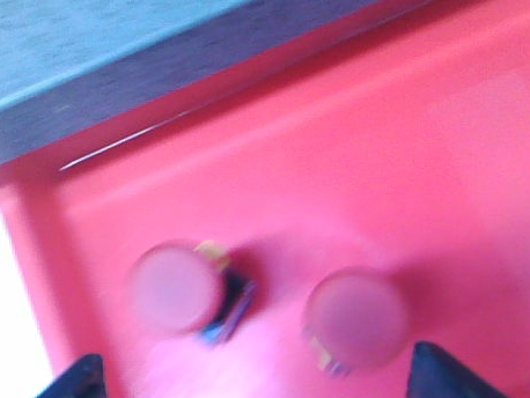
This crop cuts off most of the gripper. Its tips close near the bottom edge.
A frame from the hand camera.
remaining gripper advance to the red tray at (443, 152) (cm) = 17.5
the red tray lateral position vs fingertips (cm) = right 9.1
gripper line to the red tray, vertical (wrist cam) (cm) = up 1.2
